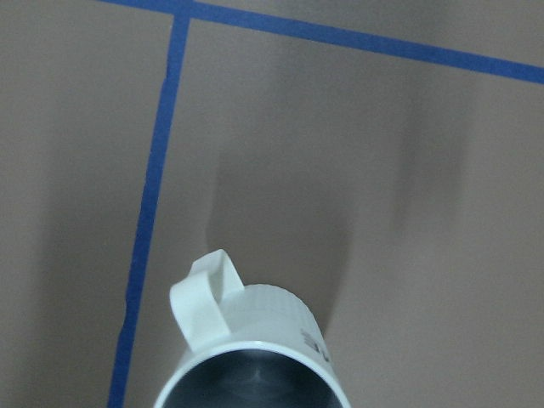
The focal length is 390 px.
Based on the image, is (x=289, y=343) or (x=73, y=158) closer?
(x=289, y=343)

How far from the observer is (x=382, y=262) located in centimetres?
24.8

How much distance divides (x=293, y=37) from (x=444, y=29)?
0.303 ft

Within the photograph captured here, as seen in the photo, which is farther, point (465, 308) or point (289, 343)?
point (465, 308)

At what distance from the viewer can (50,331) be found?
24.8 cm

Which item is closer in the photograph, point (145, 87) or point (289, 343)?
point (289, 343)

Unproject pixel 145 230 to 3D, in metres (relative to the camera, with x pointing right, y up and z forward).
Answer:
(-0.079, -0.017, 0.245)

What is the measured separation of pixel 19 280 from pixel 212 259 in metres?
0.132

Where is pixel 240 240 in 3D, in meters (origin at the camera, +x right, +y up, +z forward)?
(-0.020, -0.023, 0.246)

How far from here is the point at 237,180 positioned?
244mm

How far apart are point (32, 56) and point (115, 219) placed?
0.362 ft

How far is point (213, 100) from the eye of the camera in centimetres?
24.0

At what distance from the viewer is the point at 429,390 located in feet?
0.831

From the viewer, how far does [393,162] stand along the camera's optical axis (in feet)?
0.800

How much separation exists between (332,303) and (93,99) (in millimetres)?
194

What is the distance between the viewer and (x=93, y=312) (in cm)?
24.8

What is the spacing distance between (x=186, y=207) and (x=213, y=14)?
4.65 inches

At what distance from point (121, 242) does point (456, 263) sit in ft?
0.693

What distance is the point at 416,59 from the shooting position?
0.787ft

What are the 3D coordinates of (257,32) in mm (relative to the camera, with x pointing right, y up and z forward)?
(-9, 103, 238)

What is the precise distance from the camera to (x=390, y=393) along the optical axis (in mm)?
253
